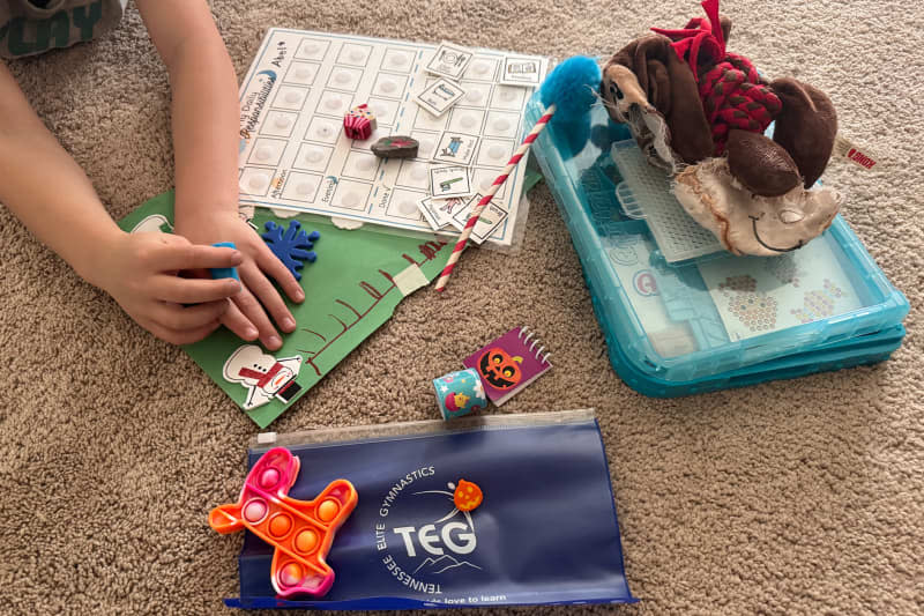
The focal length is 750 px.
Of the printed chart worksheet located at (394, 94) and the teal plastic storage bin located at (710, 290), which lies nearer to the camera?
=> The teal plastic storage bin.
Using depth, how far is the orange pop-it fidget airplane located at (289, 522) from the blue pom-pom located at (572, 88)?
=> 44.0 cm.
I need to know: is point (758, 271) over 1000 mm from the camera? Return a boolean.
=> False
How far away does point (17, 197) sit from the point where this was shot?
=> 65.0 cm.
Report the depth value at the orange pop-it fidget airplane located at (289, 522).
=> 55.8 cm.
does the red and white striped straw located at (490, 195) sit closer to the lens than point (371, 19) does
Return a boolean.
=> True
